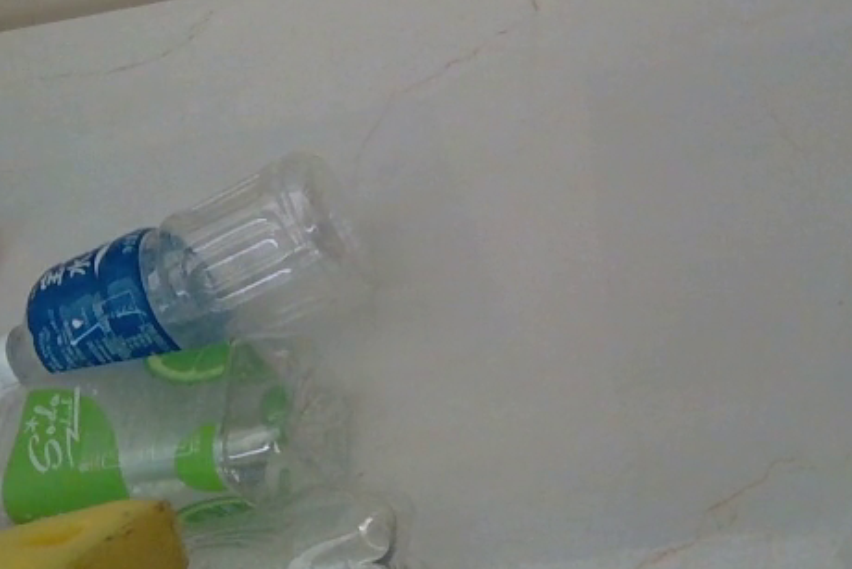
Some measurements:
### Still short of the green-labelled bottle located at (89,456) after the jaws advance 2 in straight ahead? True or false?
true

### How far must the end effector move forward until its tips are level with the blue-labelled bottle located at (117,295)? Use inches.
approximately 6.4 in

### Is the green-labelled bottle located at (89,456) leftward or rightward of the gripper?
left

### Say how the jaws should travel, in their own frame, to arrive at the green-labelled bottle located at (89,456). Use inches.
5.6 in to the left, 3.3 in down and 4.3 in forward

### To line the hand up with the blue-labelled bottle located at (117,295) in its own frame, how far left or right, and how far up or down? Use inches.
6.0 in to the left and 2.0 in down

